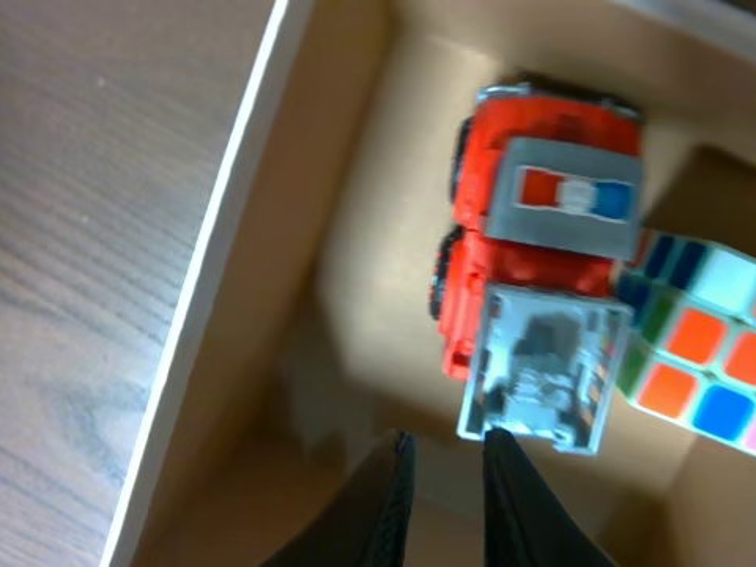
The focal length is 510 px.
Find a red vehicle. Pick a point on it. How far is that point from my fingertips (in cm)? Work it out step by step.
Where the fingertips would meet: pixel (444, 469), depth ≈ 9.5 cm
Red vehicle: pixel (561, 259), depth ≈ 14.0 cm
Ahead = object depth − fingertip depth = 14.0 − 9.5 = 4.5 cm
Right of the fingertips ≈ 3.2 cm
Down from the fingertips ≈ -4.1 cm
Distance = √(ahead² + right² + down²) = √(4.5² + 3.2² + (-4.1)²) = 6.9 cm
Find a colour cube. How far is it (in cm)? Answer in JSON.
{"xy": [750, 340], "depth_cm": 15.3}
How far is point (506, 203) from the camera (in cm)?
13.4
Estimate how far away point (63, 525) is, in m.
0.237
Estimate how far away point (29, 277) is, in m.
0.214
